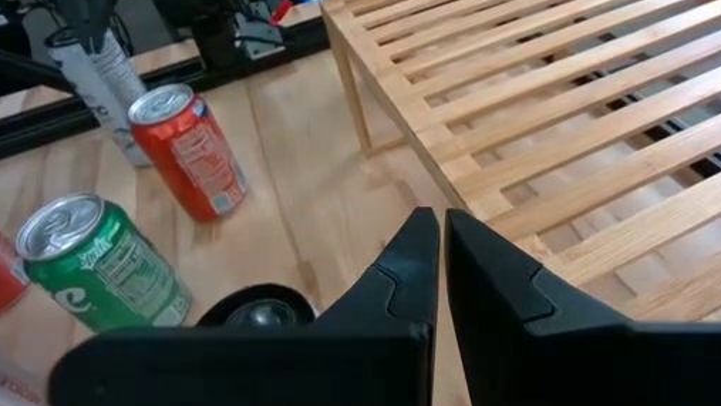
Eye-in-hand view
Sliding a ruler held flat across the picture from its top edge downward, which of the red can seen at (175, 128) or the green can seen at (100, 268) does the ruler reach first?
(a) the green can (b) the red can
(b) the red can
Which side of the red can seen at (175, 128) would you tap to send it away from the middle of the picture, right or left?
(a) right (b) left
(a) right
